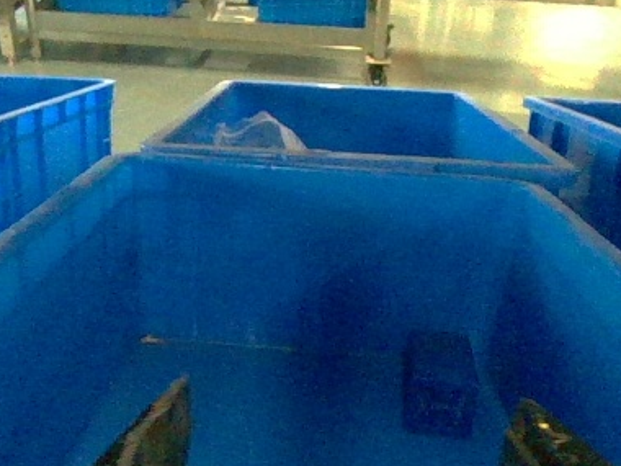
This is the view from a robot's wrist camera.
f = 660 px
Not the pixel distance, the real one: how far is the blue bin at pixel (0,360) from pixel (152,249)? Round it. It comes to 0.23 m.
